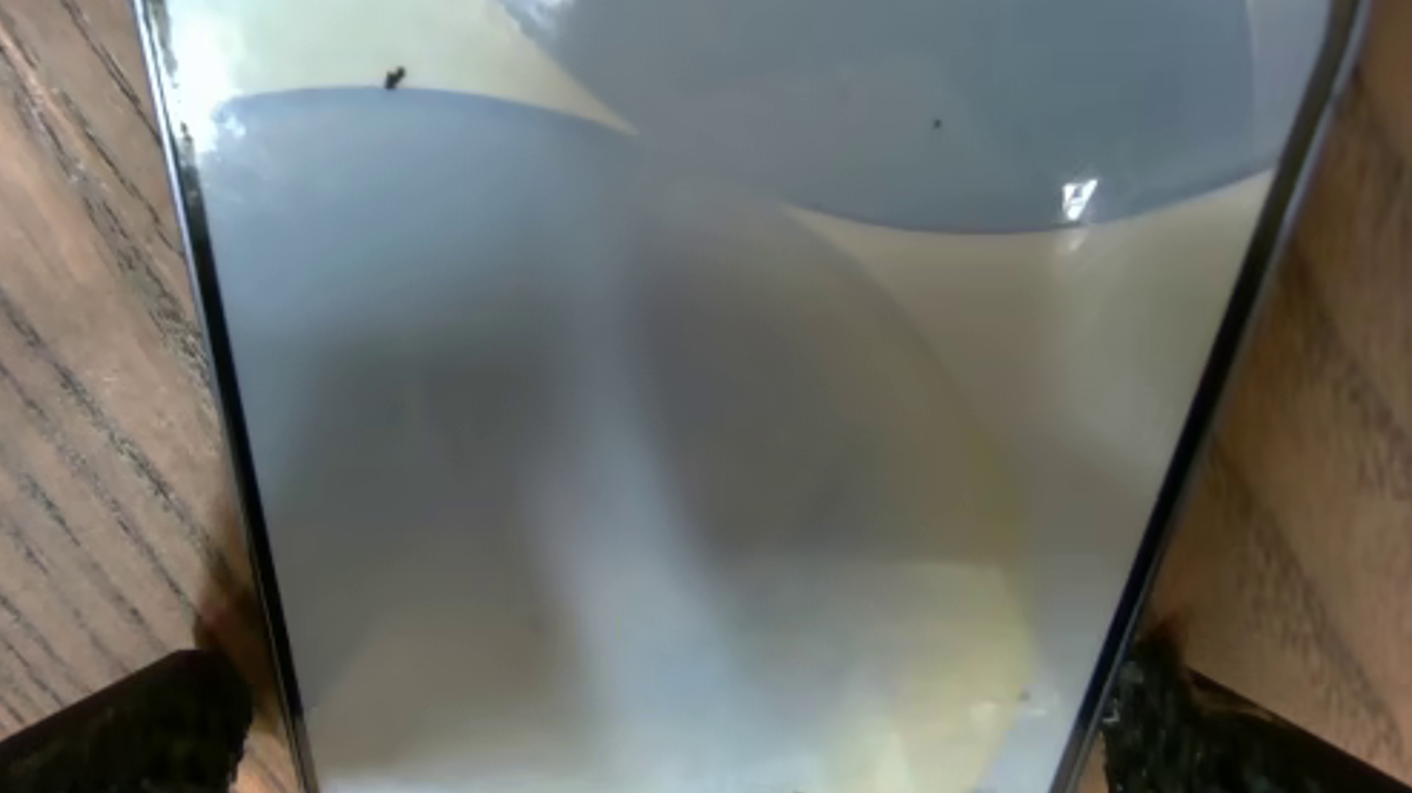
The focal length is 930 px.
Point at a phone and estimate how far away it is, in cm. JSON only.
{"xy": [714, 290], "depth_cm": 7.2}
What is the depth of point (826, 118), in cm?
6.5
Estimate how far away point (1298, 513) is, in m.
0.08
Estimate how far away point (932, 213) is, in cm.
6.8
